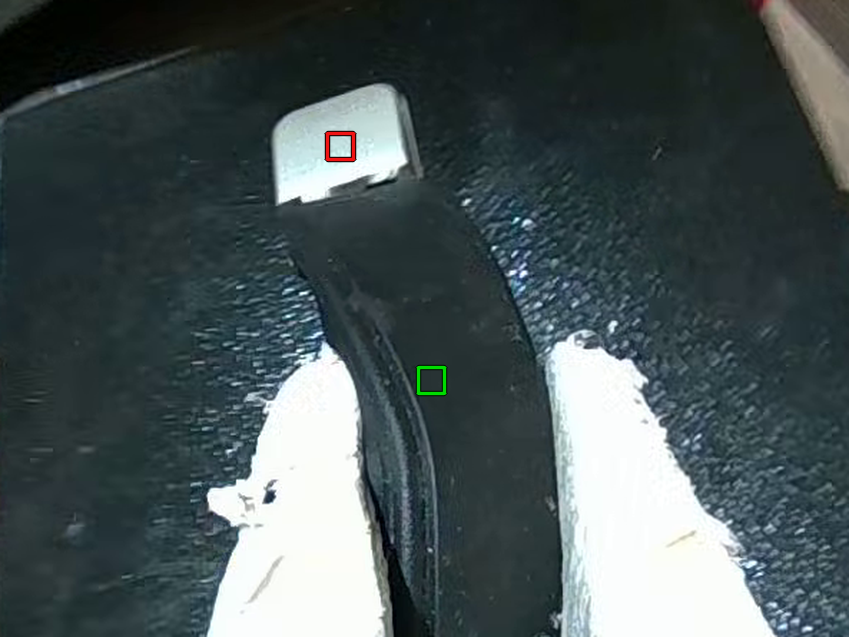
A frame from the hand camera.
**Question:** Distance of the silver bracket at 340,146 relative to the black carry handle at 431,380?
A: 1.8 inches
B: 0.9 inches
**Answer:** A

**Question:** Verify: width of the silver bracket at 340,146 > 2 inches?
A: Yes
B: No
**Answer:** B

